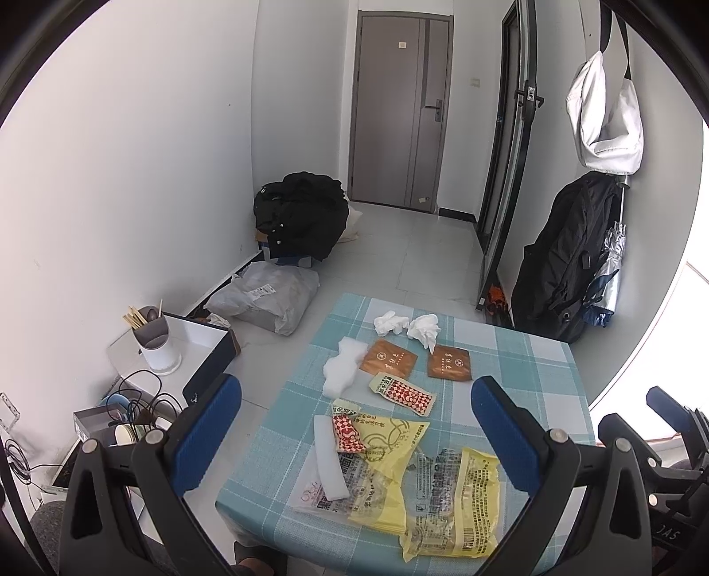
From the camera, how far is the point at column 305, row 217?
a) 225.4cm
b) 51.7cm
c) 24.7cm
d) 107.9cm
d
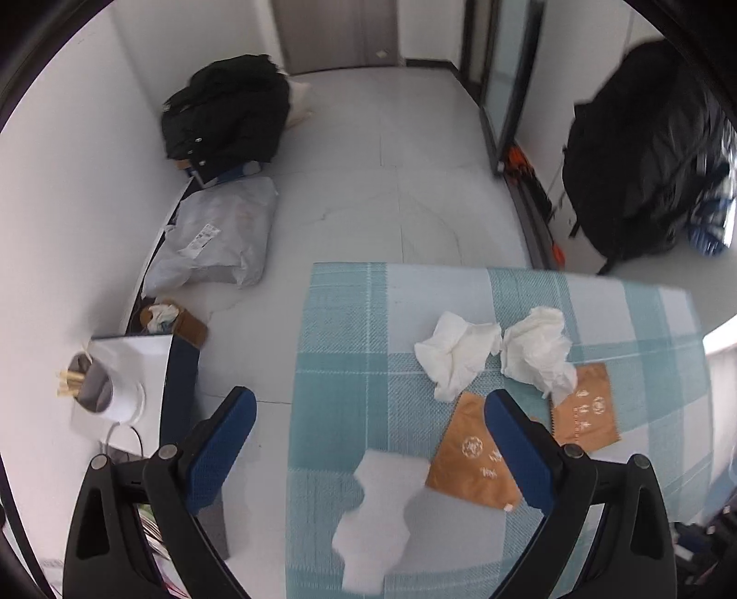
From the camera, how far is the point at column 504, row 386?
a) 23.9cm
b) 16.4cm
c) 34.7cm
b
